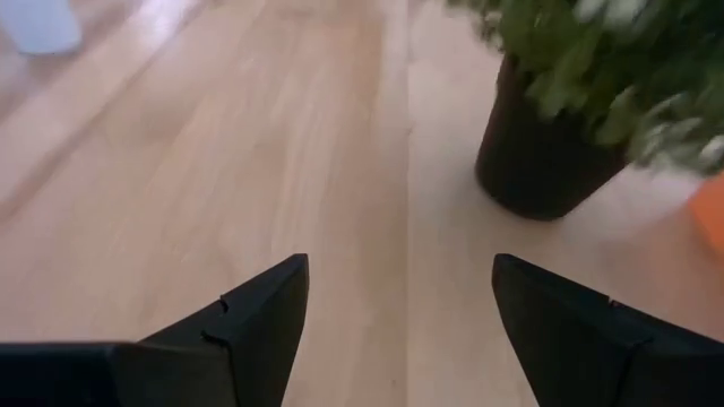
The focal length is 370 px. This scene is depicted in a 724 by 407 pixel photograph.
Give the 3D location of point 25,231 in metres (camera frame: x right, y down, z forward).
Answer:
(-0.155, 0.012, 0.167)

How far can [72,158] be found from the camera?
198mm

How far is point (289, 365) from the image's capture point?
9.0 centimetres

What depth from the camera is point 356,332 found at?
157mm

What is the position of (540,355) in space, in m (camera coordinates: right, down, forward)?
(0.040, 0.034, 0.082)

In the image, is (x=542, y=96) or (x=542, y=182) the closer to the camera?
(x=542, y=96)

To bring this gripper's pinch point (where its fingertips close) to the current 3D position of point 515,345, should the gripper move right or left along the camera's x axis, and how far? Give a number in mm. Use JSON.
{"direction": "right", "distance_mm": 28}

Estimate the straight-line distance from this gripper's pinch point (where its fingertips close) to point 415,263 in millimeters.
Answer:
77

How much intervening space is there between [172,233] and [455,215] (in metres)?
0.148

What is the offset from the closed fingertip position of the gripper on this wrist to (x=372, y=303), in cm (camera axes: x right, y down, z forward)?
(-0.7, 2.6, 5.8)

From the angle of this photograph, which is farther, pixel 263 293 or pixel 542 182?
pixel 542 182

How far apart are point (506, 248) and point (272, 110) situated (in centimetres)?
17.1

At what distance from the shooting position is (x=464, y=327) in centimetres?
16.6

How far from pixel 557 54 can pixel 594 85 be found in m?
0.014

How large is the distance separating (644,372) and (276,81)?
267 mm

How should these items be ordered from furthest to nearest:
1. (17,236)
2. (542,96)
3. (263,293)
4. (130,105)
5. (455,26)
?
1. (455,26)
2. (130,105)
3. (17,236)
4. (542,96)
5. (263,293)

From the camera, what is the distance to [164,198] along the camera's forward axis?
0.189 meters

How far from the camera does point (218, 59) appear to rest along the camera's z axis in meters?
0.280

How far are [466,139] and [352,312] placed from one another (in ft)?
0.500

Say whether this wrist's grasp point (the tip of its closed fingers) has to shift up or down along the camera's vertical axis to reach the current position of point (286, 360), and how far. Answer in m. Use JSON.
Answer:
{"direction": "down", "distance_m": 0.018}

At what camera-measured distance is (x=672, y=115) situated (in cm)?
9.7

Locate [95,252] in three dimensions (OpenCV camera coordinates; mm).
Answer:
(-121, 21, 165)

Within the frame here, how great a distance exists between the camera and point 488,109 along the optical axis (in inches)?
11.24

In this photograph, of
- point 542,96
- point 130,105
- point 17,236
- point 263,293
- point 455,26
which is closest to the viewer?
point 263,293

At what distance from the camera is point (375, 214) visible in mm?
202

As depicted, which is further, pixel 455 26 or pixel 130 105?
pixel 455 26
